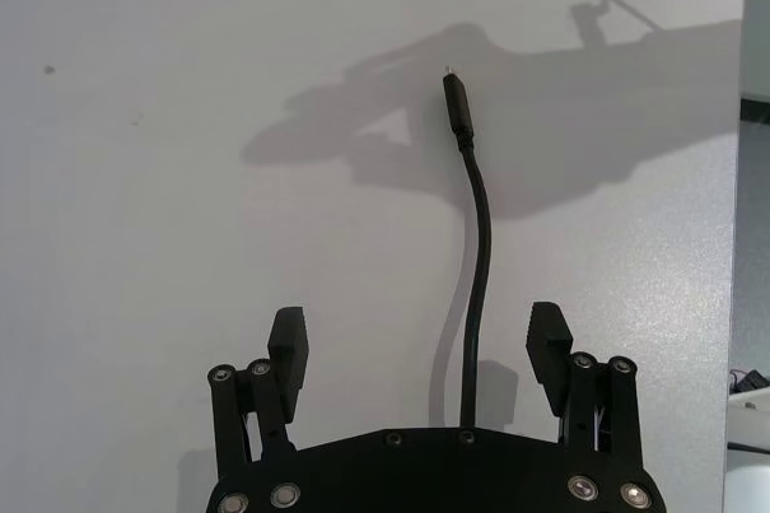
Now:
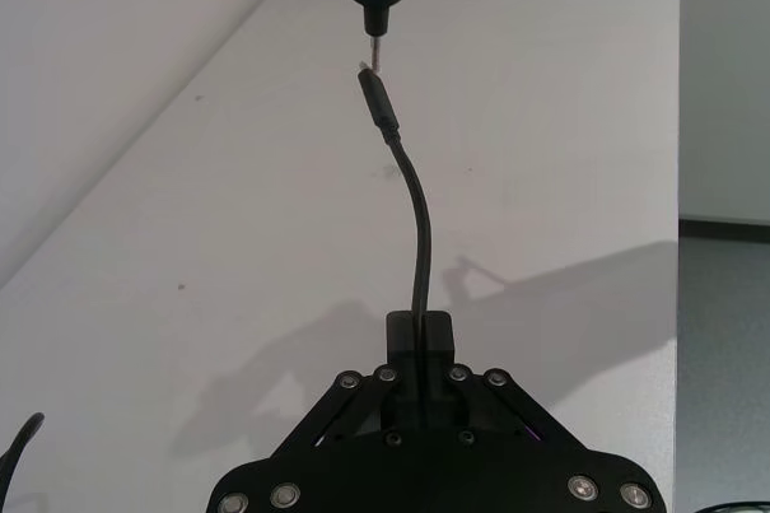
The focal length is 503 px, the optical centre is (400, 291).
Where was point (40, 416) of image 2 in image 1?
out of view
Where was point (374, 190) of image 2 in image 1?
out of view
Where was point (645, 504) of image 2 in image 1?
on the gripper
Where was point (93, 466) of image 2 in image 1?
out of view
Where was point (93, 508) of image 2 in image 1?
out of view
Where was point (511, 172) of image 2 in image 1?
out of view
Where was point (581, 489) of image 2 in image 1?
on the gripper
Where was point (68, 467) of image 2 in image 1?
out of view
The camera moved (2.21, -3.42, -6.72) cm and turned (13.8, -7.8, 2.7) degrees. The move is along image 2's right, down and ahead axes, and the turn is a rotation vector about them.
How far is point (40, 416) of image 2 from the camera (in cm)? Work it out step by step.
Same point in image 1: out of view, so can't triangulate
Depth ≈ 32.0 cm
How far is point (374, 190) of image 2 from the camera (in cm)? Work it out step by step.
Same point in image 1: out of view, so can't triangulate
Depth ≈ 40.5 cm
